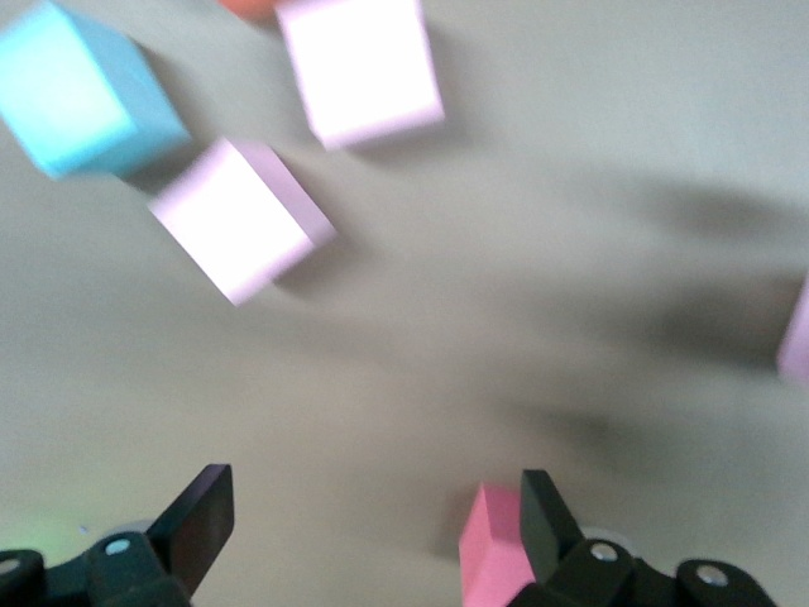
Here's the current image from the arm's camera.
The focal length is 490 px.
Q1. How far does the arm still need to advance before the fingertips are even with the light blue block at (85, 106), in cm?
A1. 9.8

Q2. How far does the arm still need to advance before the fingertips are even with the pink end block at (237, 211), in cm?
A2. 10.0

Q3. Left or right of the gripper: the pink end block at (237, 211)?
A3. left

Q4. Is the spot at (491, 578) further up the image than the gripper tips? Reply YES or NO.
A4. NO

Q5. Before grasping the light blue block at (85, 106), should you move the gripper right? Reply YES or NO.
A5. NO

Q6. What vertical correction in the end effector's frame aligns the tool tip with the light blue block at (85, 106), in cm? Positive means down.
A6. -15.7

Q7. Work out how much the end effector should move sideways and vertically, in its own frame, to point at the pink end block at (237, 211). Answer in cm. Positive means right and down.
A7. -7.9, -10.4

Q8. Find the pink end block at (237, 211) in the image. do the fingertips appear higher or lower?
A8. lower

